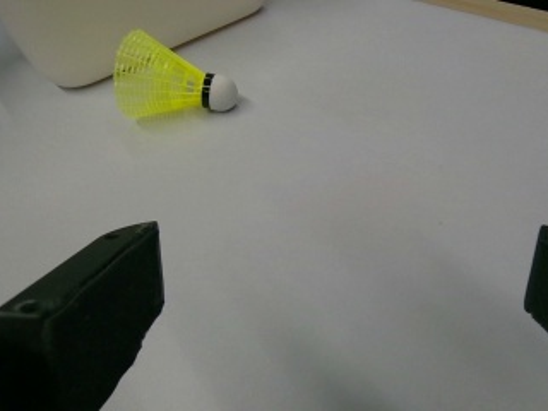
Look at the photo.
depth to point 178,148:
27.3 cm
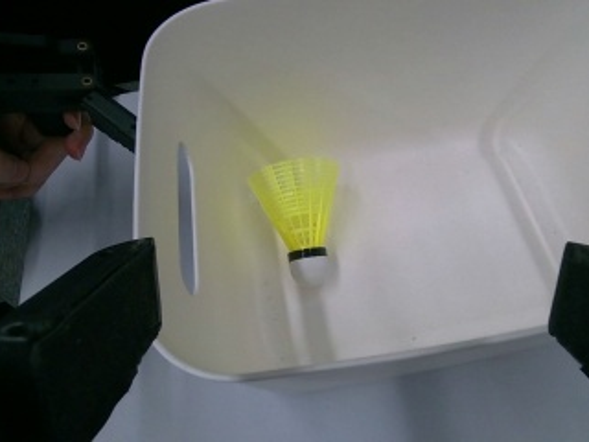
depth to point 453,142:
31.4 cm
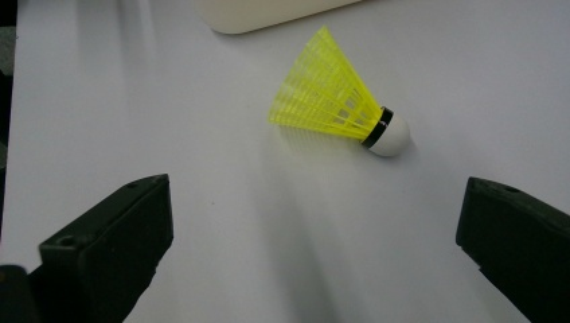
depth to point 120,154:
20.3 cm
